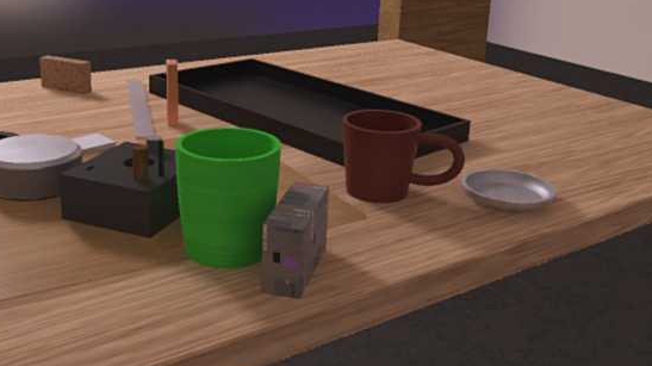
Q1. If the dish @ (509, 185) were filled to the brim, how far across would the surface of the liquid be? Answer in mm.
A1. 77

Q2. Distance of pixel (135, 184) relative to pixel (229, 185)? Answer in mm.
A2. 107

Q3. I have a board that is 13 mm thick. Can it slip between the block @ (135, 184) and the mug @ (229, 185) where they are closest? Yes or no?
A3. yes

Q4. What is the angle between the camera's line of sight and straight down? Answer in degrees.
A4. 69

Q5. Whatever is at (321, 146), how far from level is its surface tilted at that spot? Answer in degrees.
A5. 90

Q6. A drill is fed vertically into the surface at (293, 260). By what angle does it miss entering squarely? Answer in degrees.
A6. 90

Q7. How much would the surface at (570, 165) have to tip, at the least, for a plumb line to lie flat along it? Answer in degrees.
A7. 90

